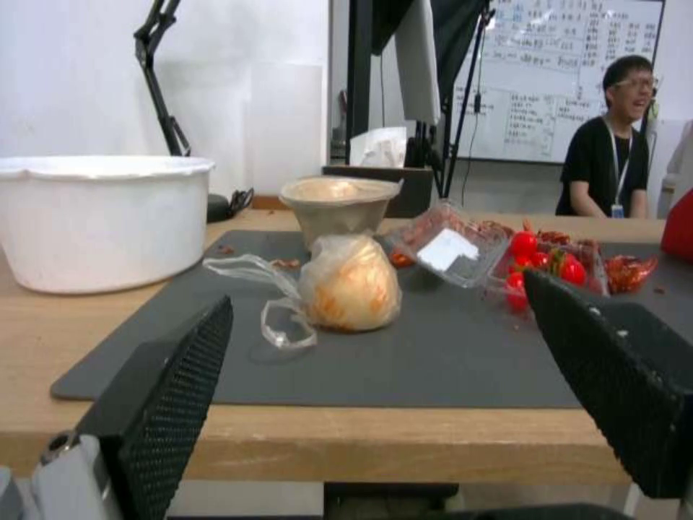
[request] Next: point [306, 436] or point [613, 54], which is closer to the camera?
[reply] Point [306, 436].
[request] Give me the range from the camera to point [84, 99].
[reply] ~0.76 m.
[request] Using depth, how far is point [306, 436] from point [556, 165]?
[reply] ~2.96 m.
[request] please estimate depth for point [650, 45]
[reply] ~2.43 m.
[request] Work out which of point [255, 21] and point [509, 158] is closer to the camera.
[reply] Point [255, 21].
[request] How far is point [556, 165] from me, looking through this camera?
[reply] ~2.60 m.
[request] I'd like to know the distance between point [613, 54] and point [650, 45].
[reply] ~0.26 m.
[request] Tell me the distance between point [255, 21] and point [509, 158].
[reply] ~2.30 m.
